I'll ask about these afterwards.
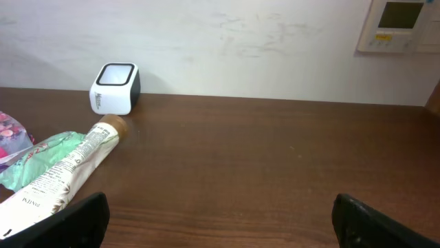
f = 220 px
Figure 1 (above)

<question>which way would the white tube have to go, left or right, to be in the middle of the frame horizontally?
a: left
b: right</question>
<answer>b</answer>
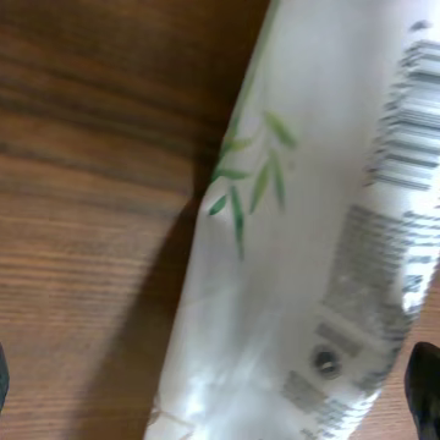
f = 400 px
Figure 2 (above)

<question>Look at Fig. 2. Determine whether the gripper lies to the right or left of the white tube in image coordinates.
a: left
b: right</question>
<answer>a</answer>
